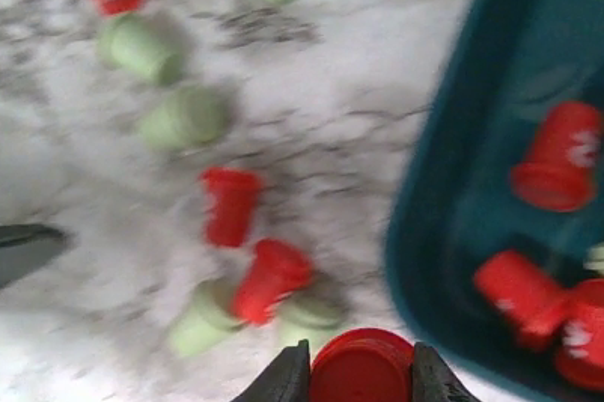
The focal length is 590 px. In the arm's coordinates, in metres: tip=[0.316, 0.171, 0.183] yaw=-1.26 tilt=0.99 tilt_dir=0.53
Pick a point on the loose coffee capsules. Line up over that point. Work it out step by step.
Loose coffee capsules: pixel (186, 115)
Where the gripper would land: (346, 362)
Offset right in the picture ≈ -0.149 m
Offset up in the picture ≈ 0.132 m
Picture right, in the arm's axes = (cos(yaw), sin(yaw)) = (cos(-1.26), sin(-1.26)) = (0.306, -0.952)
Picture up, in the arm's axes = (-sin(yaw), cos(yaw)) = (0.952, 0.306)
Move = offset right × picture right + offset up × picture up = -0.149 × (0.306, -0.952) + 0.132 × (0.952, 0.306) = (0.080, 0.182) m
Goal = tip + move = (0.316, 0.171) + (0.080, 0.182) = (0.396, 0.353) m
Distance to move = √(0.080² + 0.182²) = 0.199 m
Lined up before moving (within 0.02 m)? 0.199 ≥ 0.02, so no
